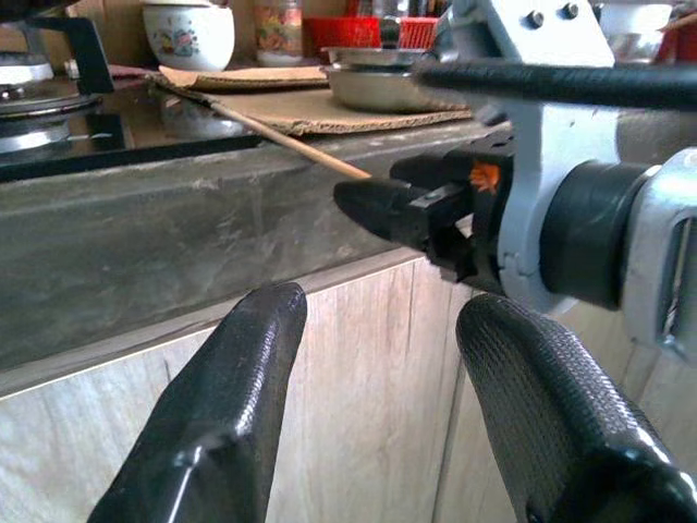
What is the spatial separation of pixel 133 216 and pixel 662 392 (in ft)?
3.087

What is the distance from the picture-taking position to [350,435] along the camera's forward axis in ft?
1.298

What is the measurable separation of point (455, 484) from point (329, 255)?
44.8 cm

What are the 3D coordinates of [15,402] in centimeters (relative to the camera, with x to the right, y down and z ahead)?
(-16.6, 7.0, 21.7)

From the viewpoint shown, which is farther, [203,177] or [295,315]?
[203,177]

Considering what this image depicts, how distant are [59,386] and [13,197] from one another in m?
0.097

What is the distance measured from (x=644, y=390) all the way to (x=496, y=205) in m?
0.888

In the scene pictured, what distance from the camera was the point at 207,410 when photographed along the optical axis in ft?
0.193

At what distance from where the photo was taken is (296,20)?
26.50 inches

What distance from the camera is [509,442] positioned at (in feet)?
0.251

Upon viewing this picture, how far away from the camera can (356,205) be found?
20.2 cm

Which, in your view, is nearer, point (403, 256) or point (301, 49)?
point (403, 256)

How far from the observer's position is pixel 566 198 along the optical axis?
13.6 cm

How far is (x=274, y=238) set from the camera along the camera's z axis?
0.259 m

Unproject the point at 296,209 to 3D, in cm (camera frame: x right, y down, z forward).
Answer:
(-3.2, -2.9, 25.9)

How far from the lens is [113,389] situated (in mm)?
244

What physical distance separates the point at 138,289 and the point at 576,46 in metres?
0.216

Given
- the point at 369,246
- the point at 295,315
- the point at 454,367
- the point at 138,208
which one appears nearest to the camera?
the point at 295,315

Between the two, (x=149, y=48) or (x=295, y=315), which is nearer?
(x=295, y=315)

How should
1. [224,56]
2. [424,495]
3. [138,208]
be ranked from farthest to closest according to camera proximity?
[224,56] > [424,495] > [138,208]

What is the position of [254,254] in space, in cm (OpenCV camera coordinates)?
(-5.7, -0.3, 25.6)

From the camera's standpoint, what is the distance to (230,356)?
0.221 ft

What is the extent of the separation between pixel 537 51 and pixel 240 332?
0.388 ft
